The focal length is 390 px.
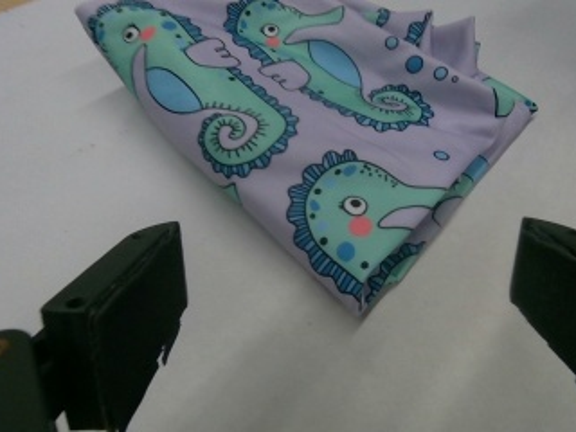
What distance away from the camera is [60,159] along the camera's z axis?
0.651 feet

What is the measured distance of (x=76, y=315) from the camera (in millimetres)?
61

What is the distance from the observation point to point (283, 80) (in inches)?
7.21

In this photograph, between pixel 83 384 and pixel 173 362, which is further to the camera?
pixel 173 362

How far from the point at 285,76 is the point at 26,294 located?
14.2cm

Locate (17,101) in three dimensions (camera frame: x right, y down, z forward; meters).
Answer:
(-0.153, -0.065, 0.228)

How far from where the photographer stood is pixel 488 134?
169 millimetres

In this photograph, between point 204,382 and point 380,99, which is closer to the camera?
point 204,382

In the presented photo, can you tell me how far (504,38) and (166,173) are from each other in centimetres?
22.7

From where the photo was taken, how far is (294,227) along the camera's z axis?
143 mm

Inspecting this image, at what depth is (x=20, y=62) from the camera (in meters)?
0.25

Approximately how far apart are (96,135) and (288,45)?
4.35 inches

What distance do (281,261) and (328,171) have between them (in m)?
0.04

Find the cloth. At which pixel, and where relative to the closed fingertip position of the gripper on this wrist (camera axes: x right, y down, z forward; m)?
[321,134], offset (-0.002, -0.040, 0.044)

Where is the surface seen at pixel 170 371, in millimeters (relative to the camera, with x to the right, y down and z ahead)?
(-40, 53, 135)

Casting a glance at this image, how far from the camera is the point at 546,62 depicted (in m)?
0.23

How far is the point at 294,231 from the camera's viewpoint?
0.14m

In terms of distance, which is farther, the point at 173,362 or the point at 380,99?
the point at 380,99
